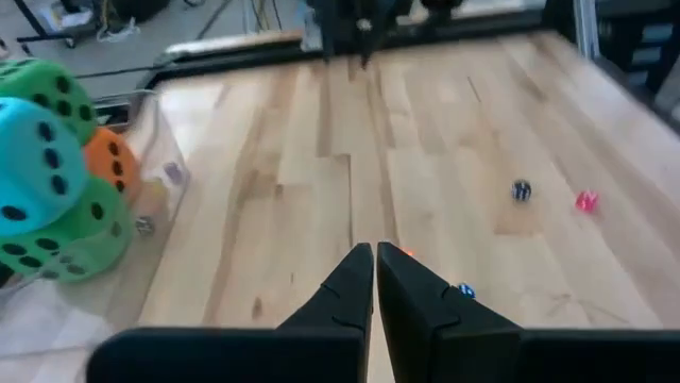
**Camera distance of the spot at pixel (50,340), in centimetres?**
The depth is 29.9 cm.

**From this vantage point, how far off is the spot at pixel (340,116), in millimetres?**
That's 489 mm.

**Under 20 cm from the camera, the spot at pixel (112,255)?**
No

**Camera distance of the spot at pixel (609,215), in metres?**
About 0.316 m from the camera.

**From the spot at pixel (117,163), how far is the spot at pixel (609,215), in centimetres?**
Close to 51.9 cm.

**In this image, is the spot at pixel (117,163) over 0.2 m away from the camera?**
Yes

